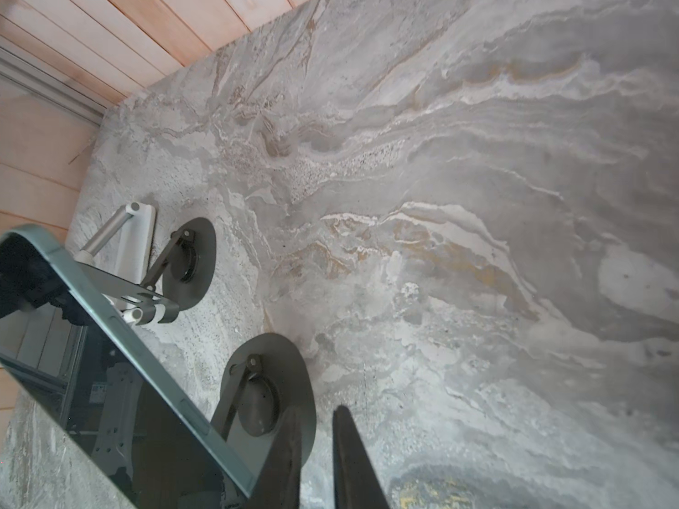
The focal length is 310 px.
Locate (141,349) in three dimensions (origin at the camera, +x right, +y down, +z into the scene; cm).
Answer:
(-7.8, 3.5, 11.4)

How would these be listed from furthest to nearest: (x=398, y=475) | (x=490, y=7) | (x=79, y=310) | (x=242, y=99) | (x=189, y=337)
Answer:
(x=242, y=99)
(x=189, y=337)
(x=490, y=7)
(x=398, y=475)
(x=79, y=310)

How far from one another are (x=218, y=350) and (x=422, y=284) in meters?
0.164

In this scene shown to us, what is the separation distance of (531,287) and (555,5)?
0.135 m

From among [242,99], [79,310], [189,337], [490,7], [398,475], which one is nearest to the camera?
[79,310]

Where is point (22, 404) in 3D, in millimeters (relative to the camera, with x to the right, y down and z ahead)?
(-482, 214, 427)

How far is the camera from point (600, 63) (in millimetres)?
147

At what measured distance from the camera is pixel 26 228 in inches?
3.94

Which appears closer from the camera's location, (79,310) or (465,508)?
(79,310)

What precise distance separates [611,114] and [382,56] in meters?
0.135

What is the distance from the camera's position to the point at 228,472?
0.123m

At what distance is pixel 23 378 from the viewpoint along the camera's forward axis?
0.408 ft

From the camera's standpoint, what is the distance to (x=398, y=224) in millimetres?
180

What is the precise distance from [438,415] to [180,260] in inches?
9.55

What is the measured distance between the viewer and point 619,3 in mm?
149

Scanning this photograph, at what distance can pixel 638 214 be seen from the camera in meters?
0.130

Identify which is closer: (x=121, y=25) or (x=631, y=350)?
(x=631, y=350)

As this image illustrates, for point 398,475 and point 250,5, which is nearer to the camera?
point 398,475

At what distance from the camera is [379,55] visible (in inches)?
8.45

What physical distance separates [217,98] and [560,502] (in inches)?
14.93

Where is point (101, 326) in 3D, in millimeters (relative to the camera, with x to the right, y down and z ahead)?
(-89, 25, 107)

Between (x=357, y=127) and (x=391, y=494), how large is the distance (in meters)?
0.200

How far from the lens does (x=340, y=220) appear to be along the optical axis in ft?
0.660
